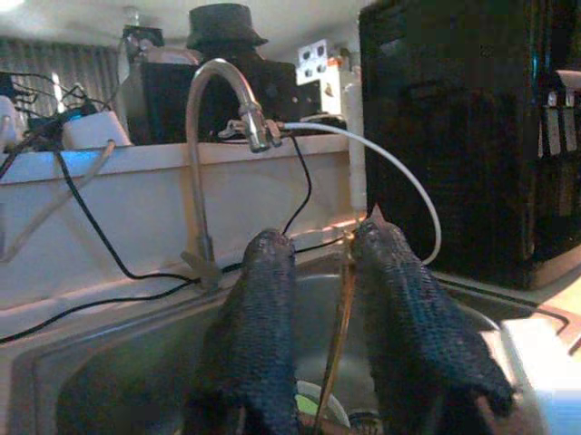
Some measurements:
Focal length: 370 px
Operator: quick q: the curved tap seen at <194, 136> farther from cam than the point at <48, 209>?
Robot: yes
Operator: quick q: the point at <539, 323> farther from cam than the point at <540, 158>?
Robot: no
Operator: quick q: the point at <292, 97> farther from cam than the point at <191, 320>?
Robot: yes
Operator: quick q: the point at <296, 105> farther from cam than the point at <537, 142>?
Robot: yes
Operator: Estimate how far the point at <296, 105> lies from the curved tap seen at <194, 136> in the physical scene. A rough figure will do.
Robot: The straight-line distance between the curved tap seen at <194, 136> and the point at <296, 105> is 30 centimeters.
